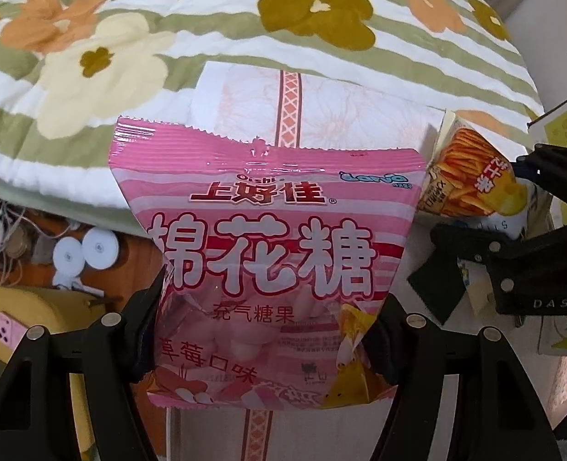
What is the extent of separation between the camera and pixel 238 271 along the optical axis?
73 mm

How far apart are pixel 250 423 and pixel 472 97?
74.6 cm

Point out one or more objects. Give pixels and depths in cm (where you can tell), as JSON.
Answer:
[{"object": "pink phone", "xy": [10, 332]}, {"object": "pink marshmallow bag", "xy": [264, 260], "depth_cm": 7.3}, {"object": "green striped flowered quilt", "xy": [172, 13], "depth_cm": 38.9}, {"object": "cheese stick bag", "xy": [471, 178], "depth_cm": 14.6}]

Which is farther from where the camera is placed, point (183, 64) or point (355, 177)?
point (183, 64)

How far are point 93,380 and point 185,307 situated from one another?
34 mm

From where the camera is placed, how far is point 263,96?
19.8 centimetres

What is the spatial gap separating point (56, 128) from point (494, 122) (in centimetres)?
89.6

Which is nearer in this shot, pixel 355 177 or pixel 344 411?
pixel 355 177

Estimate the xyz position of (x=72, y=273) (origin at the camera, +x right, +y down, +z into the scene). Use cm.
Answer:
(-68.3, 16.6, 72.8)

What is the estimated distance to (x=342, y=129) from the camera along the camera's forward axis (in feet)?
0.680

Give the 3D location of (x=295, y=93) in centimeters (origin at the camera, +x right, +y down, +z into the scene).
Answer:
(1.1, -10.8, 20.5)

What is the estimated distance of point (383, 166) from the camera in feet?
0.314

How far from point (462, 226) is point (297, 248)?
15.9cm

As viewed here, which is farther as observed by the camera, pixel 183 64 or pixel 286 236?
pixel 183 64

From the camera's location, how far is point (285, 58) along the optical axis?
405 millimetres

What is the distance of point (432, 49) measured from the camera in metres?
0.523

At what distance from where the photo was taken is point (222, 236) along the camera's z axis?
76 millimetres

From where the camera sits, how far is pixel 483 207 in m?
0.142
